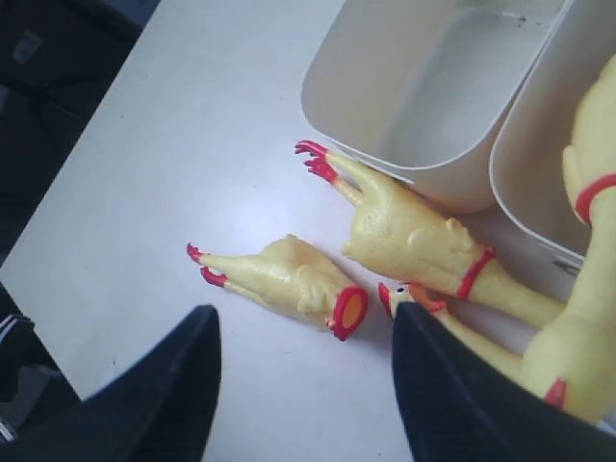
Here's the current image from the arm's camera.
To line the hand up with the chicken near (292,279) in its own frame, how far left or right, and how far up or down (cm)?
1.0 centimeters to the left; 14.7 centimeters down
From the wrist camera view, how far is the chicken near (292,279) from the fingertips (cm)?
Approx. 33.2 centimeters
